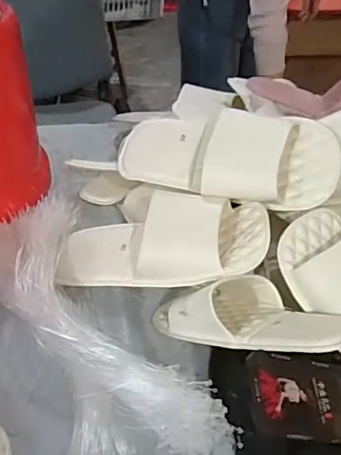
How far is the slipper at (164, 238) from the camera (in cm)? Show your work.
Edge pixels: (63, 245), (270, 245)
Real size across the line of sight ≈ 23.4 cm
Size in the image = 270 − 63 = 207 px
Focal length ≈ 510 px
Depth = focal length × real size ÷ size in the image = 510 × 23.4 ÷ 207 = 57.7 cm
